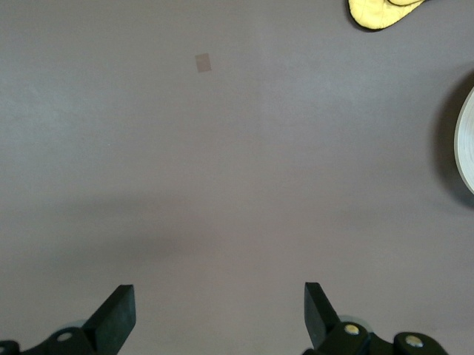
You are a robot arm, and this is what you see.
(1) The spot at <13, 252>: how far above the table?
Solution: 0.0 inches
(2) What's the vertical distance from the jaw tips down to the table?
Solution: 14.8 inches
